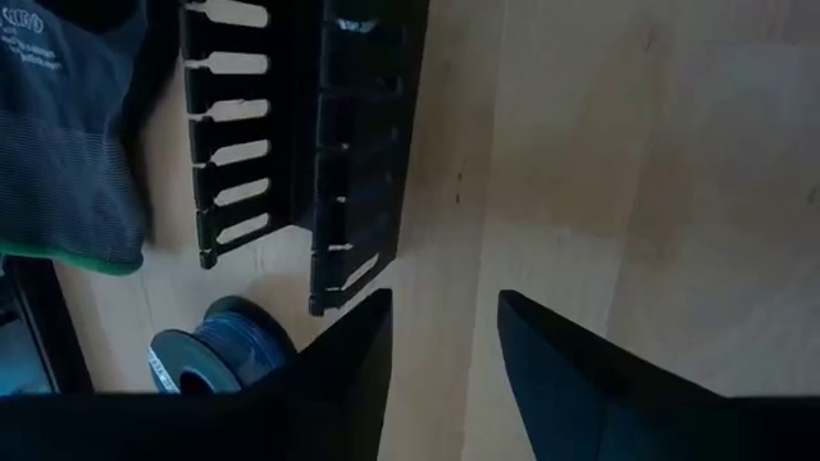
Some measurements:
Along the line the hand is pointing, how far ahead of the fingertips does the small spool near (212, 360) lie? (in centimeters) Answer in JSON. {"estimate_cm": 5.3}
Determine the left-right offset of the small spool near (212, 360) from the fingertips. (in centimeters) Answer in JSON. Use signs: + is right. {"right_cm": -9.8}
